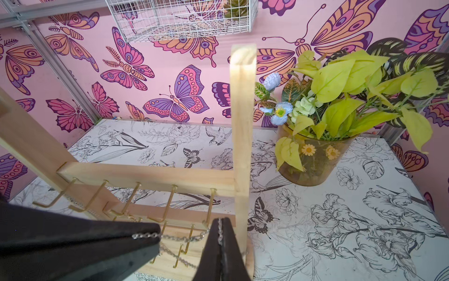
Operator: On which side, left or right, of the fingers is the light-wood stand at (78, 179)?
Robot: left
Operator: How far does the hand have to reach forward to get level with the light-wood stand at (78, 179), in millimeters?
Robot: 76
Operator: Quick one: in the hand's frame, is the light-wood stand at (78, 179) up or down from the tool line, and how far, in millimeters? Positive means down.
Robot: 32
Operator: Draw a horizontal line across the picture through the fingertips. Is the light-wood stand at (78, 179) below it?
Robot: no
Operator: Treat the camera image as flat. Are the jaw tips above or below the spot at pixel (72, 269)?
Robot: above
